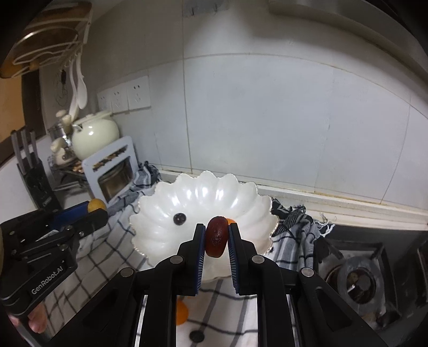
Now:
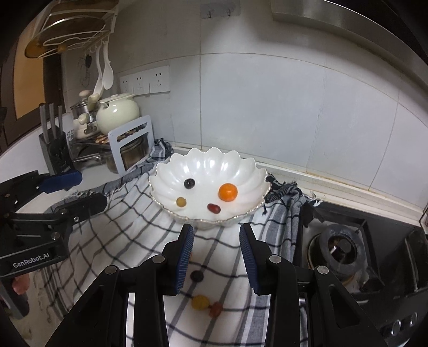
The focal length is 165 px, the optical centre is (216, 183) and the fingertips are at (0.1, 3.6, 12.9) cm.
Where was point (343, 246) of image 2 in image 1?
[362, 284]
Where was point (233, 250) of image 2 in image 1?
[236, 301]
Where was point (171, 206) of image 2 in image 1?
[159, 251]
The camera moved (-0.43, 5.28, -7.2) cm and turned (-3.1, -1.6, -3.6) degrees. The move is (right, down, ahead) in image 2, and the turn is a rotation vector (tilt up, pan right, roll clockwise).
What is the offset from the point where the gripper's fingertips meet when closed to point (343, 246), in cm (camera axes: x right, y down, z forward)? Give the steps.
In image 1: (362, 284)
Lens distortion: too large to triangulate
Estimated depth ≈ 22.3 cm
Right of the camera ≈ 23.6 cm
Down from the camera ≈ 11.7 cm
From the fingertips = (right, down, depth) - fingertips = (23.6, 11.7, 22.3) - (0.1, 3.6, 12.9) = (23.5, 8.1, 9.4) cm
Between the fingers? no
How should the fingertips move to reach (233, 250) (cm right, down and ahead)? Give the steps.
In image 1: (236, 301)
Lens distortion: too large to triangulate
Estimated depth ≈ 29.1 cm
Right of the camera ≈ 3.3 cm
Down from the camera ≈ 12.5 cm
From the fingertips = (right, down, depth) - fingertips = (3.3, 12.5, 29.1) - (0.1, 3.6, 12.9) = (3.2, 8.9, 16.2) cm
Between the fingers? no
